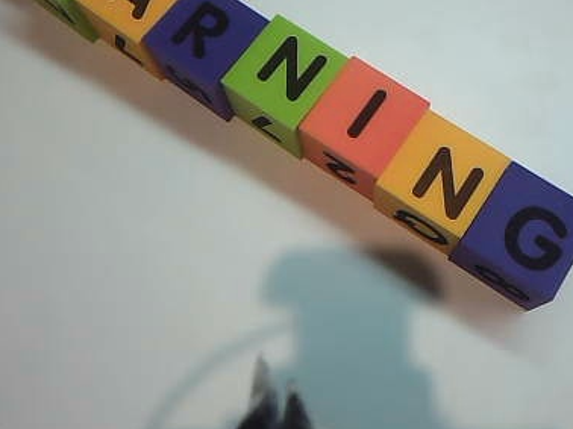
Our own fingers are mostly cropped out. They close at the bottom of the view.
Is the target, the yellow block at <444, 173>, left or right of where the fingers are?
It's right for the yellow block at <444, 173>.

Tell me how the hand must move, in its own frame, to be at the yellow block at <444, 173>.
Go 5.5 centimeters to the right, 11.4 centimeters down and 22.8 centimeters forward.

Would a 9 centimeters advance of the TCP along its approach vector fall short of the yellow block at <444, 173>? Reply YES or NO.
YES

